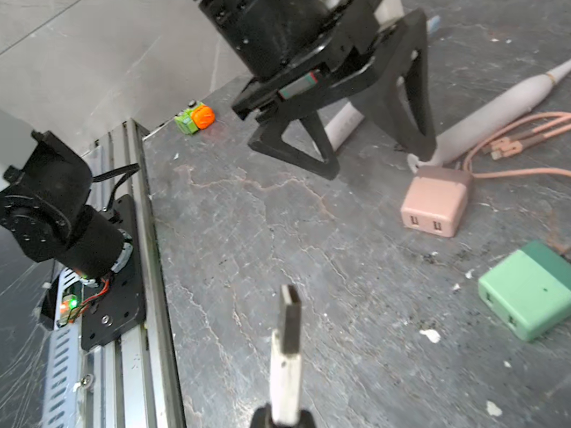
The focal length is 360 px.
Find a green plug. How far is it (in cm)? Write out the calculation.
Location: (536, 288)
Opposite edges: (502, 319), (563, 259)
Span in the image = sqrt((563 - 502)**2 + (319 - 259)**2) = 86 px
Actual span ~ 4.9 cm
Distance from the camera = focal length * actual span / span in the image = 360 * 4.9 / 86 = 20.5 cm
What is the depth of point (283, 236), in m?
0.349
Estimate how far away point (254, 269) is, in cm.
33.8
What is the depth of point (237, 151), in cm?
45.9
